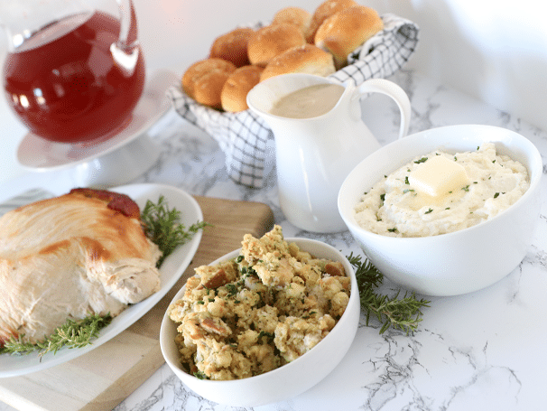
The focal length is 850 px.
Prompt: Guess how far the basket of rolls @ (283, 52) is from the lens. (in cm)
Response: Estimated at 103.5 cm.

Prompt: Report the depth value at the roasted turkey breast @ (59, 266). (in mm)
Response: Maybe 898 mm.

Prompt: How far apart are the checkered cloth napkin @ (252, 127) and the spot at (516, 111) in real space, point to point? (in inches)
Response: I'd say 12.0 in.

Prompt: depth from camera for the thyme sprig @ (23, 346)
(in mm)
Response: Close to 889 mm.

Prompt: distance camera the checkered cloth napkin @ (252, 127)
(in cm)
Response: Around 101.7 cm.

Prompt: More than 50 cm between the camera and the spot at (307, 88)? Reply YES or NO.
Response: YES.

